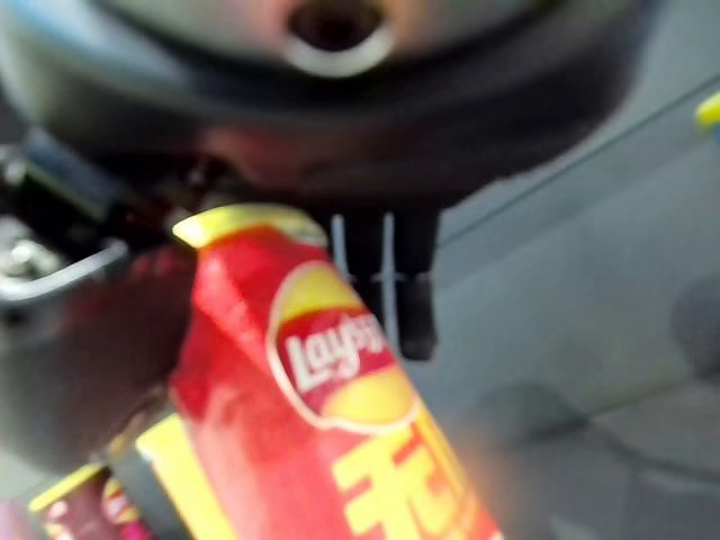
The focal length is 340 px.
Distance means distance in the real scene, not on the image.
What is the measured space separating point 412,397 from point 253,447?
3.7cm

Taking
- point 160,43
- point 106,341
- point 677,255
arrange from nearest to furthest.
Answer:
point 160,43 → point 106,341 → point 677,255

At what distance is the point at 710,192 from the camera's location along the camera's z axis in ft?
0.86

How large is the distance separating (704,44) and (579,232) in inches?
6.41

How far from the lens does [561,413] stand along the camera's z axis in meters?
0.32

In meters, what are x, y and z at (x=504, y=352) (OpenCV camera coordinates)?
(0.141, 0.069, 0.330)

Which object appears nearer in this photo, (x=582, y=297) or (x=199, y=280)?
(x=199, y=280)

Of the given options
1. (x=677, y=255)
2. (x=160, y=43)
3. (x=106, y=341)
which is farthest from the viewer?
(x=677, y=255)

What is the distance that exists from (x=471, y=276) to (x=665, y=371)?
0.574ft

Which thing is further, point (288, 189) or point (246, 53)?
point (288, 189)

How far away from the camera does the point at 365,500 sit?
0.210 feet

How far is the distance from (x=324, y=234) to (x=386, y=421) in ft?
0.17

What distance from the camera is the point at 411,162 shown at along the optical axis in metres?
0.06

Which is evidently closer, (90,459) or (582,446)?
(90,459)

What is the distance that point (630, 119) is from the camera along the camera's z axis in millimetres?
274

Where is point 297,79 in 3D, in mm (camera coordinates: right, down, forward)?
(-9, -29, 48)

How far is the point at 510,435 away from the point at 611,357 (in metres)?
0.12

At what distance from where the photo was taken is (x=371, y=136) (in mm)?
56

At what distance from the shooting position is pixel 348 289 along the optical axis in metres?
0.09

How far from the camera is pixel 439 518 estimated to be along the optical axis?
68 mm

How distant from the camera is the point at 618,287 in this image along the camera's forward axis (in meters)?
0.29

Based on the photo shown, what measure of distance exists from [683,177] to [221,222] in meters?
0.35

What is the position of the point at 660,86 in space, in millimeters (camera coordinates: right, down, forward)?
(238, -154, 264)
